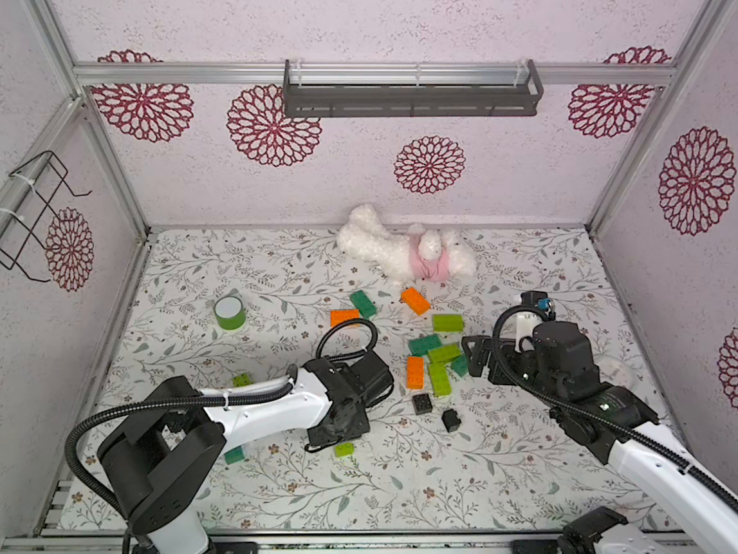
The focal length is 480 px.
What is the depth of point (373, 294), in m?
1.104
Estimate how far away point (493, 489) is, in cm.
83.7
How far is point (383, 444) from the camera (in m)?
0.883
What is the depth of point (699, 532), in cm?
47.2
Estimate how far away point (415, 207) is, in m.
1.244
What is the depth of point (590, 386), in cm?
60.6
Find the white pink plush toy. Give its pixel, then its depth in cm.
(415, 254), 104.7 cm
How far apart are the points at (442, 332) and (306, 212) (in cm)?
47.6
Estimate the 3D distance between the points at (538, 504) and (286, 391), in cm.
54.2
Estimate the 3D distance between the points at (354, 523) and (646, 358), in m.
0.731
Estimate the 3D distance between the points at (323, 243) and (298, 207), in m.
0.123
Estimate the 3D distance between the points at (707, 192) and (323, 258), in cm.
79.8
